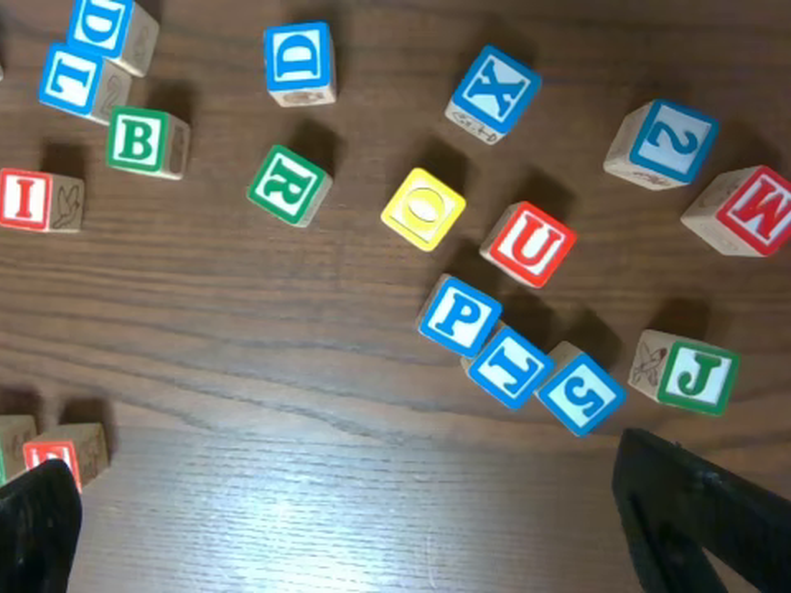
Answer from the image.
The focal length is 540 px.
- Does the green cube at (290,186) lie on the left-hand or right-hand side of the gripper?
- left
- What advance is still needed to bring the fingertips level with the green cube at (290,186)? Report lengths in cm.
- approximately 18.3 centimeters
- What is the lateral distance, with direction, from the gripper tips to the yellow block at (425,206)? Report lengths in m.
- right: 0.045 meters
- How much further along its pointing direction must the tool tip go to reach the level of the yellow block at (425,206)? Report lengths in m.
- approximately 0.172 meters
